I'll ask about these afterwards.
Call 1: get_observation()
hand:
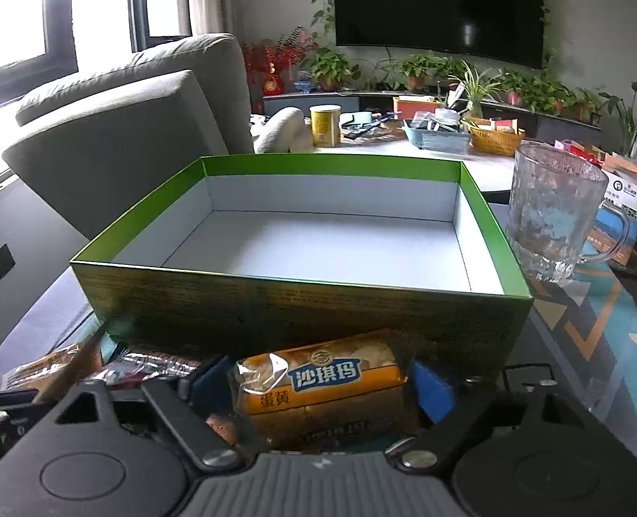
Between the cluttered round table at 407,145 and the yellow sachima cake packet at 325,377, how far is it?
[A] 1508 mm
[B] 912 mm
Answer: [B] 912 mm
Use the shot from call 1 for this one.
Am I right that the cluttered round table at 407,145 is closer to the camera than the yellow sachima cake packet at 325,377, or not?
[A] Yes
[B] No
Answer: [B] No
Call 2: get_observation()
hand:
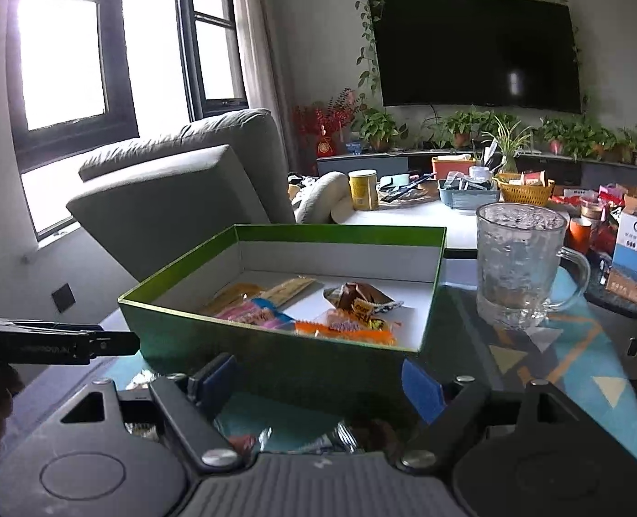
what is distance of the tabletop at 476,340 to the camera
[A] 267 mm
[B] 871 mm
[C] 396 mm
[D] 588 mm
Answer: [A] 267 mm
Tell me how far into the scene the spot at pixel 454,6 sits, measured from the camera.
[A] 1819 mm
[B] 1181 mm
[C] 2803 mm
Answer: [A] 1819 mm
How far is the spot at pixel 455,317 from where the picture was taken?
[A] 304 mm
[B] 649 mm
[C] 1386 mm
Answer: [A] 304 mm
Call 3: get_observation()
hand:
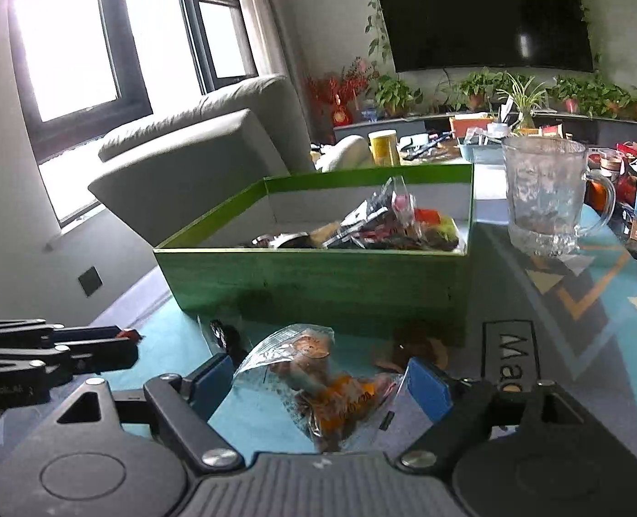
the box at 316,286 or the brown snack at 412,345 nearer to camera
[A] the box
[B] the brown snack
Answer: [B] the brown snack
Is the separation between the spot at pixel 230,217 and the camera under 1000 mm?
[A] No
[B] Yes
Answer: [B] Yes
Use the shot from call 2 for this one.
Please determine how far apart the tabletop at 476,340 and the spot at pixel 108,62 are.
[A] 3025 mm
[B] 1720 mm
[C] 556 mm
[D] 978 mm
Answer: [B] 1720 mm
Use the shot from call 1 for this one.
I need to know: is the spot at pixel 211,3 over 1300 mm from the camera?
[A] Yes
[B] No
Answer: [A] Yes
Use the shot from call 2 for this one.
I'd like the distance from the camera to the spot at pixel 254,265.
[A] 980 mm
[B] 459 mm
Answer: [B] 459 mm
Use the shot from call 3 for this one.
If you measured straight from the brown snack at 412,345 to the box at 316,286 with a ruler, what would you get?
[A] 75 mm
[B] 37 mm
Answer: [A] 75 mm
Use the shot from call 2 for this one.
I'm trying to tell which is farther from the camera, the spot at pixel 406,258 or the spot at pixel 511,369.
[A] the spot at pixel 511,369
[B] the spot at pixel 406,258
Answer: [B] the spot at pixel 406,258
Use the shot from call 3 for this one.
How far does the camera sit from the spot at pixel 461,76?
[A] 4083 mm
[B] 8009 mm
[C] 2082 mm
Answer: [C] 2082 mm
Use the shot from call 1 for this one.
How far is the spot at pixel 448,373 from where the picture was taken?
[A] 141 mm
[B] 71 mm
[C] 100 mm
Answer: [C] 100 mm
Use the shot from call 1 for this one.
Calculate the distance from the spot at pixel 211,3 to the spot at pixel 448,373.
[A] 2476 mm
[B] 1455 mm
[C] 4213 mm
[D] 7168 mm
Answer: [A] 2476 mm
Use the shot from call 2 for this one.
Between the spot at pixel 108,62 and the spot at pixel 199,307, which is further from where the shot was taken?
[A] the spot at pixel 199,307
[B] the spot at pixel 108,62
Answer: [B] the spot at pixel 108,62
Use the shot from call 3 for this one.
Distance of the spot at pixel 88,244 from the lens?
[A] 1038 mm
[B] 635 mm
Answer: [A] 1038 mm
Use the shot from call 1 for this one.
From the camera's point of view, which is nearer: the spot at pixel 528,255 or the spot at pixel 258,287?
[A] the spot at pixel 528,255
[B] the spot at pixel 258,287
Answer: [B] the spot at pixel 258,287
